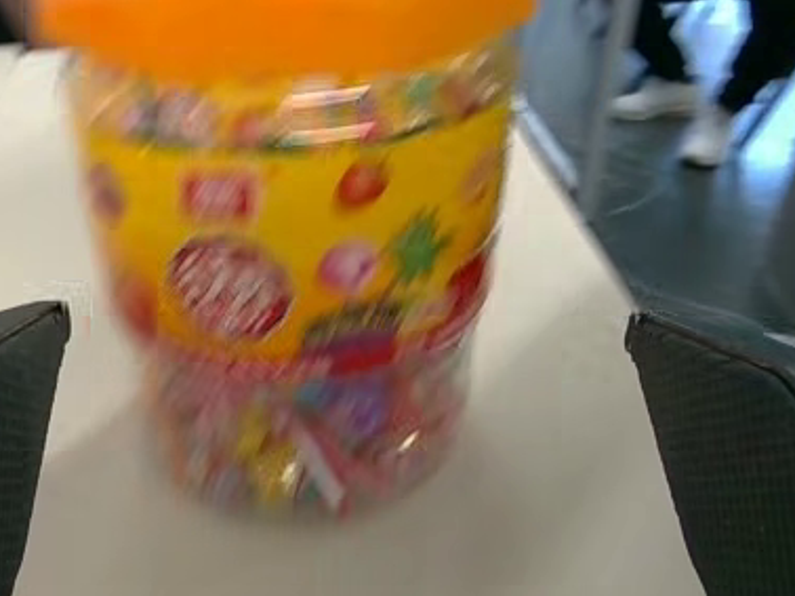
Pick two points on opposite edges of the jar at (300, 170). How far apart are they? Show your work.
Real size ≈ 11.1 cm
Edge pixels: (73, 134), (499, 202)
Size in pixels = √((499 - 73)² + (202 - 134)²) = 431 px
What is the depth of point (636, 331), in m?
0.104
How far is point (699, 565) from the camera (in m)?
0.086
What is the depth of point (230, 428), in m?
0.243
